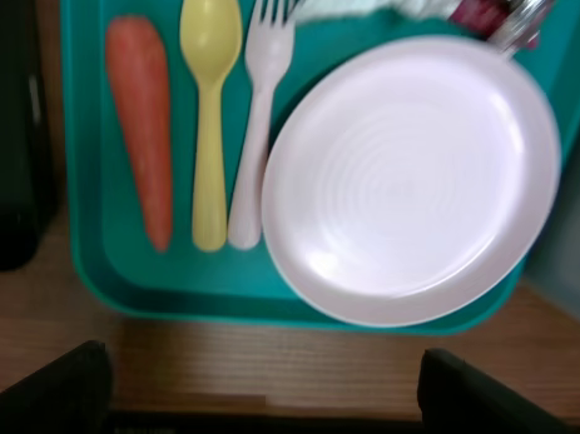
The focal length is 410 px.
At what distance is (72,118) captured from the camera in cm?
21.8

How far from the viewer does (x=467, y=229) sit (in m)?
0.289

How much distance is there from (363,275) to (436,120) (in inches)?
4.50

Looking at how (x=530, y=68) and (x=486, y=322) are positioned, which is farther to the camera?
(x=486, y=322)

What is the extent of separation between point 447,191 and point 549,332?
0.544ft

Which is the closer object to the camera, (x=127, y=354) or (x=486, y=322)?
(x=127, y=354)

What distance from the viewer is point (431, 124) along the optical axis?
0.258 m

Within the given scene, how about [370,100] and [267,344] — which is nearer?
[370,100]

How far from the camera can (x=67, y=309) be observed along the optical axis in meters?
0.281

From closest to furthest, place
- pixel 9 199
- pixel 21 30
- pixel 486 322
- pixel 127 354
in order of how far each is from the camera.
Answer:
pixel 21 30 < pixel 9 199 < pixel 127 354 < pixel 486 322

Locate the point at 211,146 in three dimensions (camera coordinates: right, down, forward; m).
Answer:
(-0.047, -0.042, 0.240)

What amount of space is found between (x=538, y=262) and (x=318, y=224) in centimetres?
15.4

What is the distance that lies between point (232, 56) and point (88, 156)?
4.03 inches

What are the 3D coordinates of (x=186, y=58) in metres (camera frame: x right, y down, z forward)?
(-0.057, -0.088, 0.221)

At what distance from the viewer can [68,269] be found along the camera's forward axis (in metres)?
0.270

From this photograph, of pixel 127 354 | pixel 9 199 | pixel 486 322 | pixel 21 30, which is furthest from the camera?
pixel 486 322

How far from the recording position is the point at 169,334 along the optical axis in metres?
0.298

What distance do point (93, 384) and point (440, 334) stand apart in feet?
0.981

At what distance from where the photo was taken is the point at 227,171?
0.844ft

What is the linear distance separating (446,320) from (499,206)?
0.091 m

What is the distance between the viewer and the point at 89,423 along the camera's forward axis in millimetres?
82

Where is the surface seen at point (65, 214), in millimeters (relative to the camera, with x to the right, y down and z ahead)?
(-146, -2, 255)

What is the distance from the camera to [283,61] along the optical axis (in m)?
0.227
